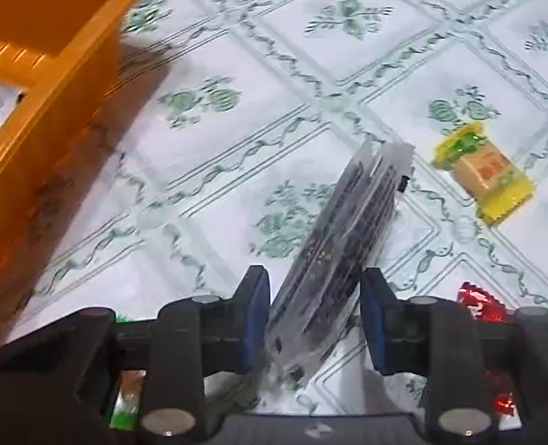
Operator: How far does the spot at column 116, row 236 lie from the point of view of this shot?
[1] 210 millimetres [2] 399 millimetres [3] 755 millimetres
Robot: 1
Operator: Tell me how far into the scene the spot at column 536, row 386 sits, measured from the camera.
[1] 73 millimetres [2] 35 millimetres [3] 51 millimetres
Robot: 1
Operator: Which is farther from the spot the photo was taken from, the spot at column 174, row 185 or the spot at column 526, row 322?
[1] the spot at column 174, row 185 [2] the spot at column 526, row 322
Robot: 1
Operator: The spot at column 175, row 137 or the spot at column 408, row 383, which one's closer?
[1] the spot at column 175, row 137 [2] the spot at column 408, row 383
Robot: 2
